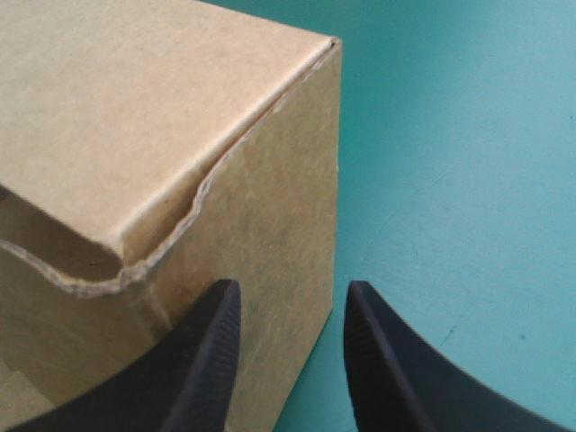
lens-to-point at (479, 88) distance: 34.6 centimeters
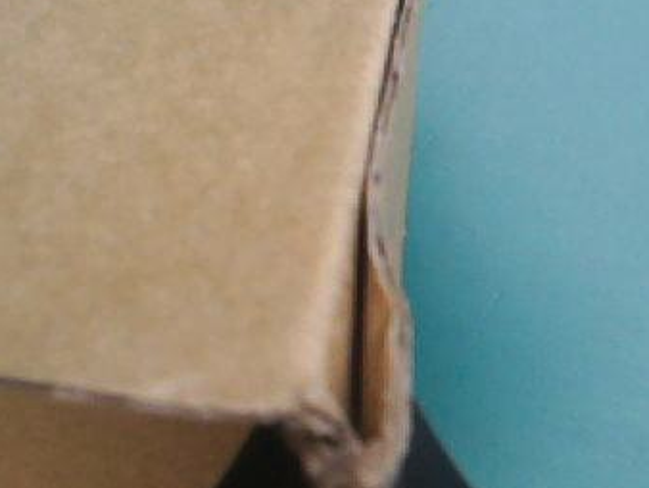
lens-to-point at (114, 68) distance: 10.7 centimeters
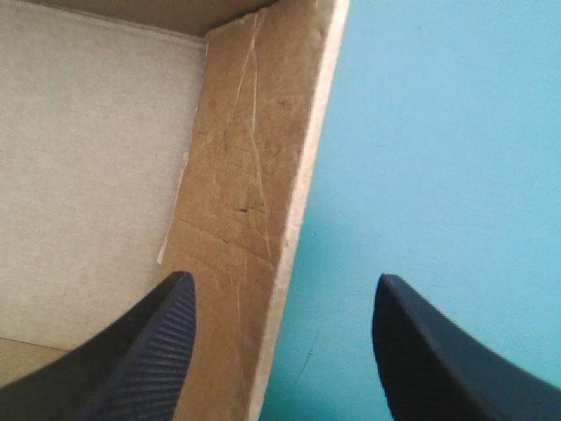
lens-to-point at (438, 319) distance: 9.4 centimeters
